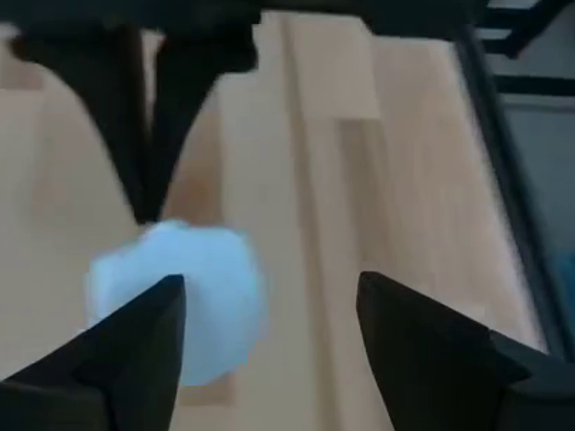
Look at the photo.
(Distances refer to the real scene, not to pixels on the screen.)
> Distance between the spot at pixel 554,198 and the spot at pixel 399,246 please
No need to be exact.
Somewhere around 106 centimeters.
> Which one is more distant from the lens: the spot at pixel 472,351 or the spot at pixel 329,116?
the spot at pixel 329,116
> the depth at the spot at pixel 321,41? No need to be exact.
26 centimeters, roughly.
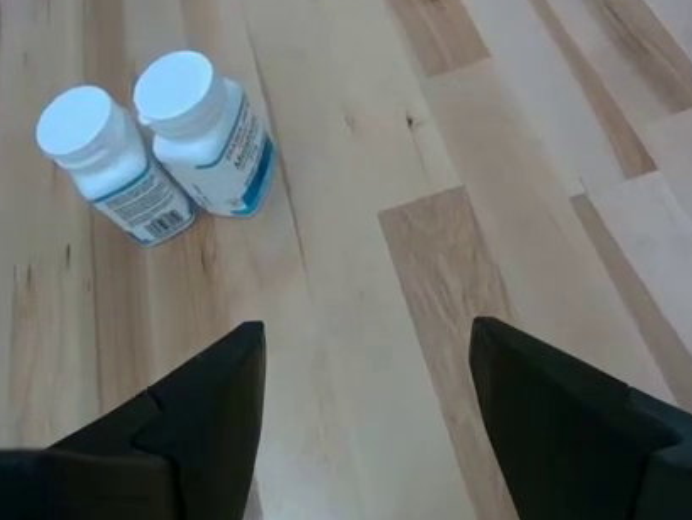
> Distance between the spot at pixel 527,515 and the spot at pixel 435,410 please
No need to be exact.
Somewhere around 16 centimeters.
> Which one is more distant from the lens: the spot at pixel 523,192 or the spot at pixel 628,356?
the spot at pixel 523,192
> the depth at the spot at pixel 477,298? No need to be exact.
26 centimeters, roughly.
